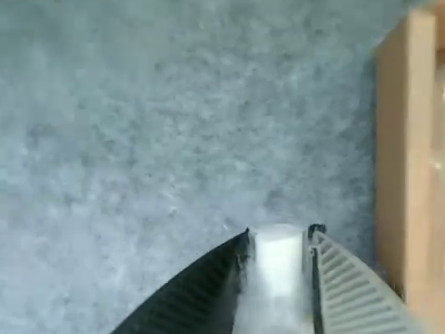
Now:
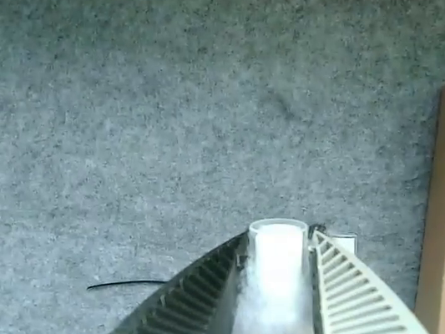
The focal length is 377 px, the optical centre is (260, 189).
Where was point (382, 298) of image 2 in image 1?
on the gripper
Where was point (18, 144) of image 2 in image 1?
out of view
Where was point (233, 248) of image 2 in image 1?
on the gripper
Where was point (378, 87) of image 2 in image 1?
[247, 74]
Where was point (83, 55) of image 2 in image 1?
out of view
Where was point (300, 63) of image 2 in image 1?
[85, 48]
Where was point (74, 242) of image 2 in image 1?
out of view
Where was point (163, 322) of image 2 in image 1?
on the gripper
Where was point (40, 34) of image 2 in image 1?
out of view
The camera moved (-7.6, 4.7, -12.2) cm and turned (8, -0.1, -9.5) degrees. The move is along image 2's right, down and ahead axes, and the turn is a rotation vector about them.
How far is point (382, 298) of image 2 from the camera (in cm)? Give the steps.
In image 1: it moves with the camera, so can't triangulate
Depth ≈ 9.7 cm
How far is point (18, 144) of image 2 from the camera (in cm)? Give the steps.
In image 1: out of view, so can't triangulate
Depth ≈ 27.1 cm
